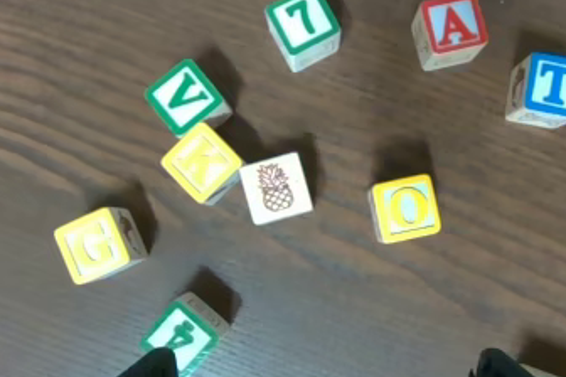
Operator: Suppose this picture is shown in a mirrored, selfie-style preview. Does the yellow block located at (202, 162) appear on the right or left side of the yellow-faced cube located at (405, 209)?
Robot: right
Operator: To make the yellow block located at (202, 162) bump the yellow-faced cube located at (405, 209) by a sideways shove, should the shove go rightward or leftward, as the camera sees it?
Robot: rightward
